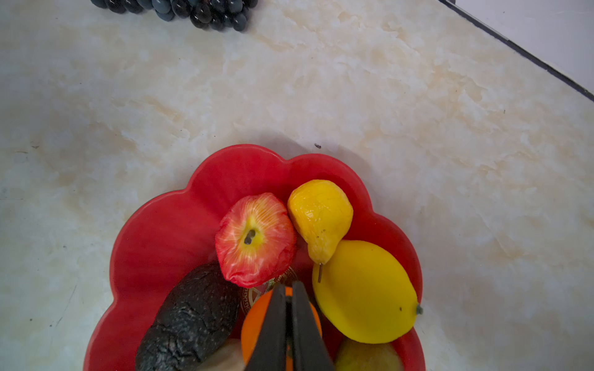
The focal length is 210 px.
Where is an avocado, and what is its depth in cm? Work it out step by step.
Location: (192, 326)
Edge pixels: (161, 307), (223, 343)
Apparent size = √((223 - 161)² + (343 - 307)²) = 72 px
Physical size ≈ 5.0 cm
Depth = focal length · physical size / apparent size = 210 · 5.0 / 72 = 14.6 cm
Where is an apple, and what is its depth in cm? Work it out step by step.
Location: (256, 236)
Edge pixels: (217, 254), (292, 225)
Apparent size = √((292 - 217)² + (254 - 225)²) = 80 px
Physical size ≈ 6.0 cm
Depth = focal length · physical size / apparent size = 210 · 6.0 / 80 = 15.8 cm
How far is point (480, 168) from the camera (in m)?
0.26
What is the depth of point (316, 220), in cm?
16.5
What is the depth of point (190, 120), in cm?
23.3
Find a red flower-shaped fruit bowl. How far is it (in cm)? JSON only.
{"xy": [164, 244], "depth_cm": 17.7}
